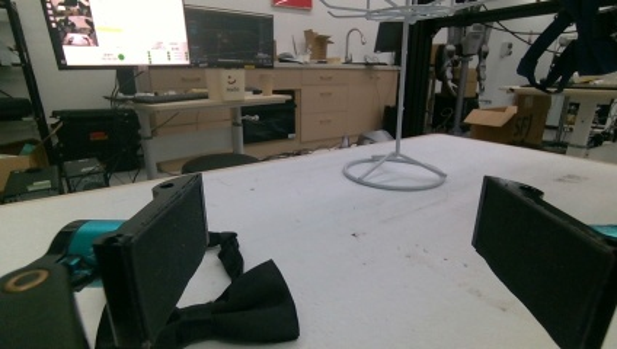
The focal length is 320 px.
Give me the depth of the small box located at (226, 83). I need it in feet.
4.8 feet

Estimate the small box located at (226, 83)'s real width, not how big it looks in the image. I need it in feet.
0.6 feet

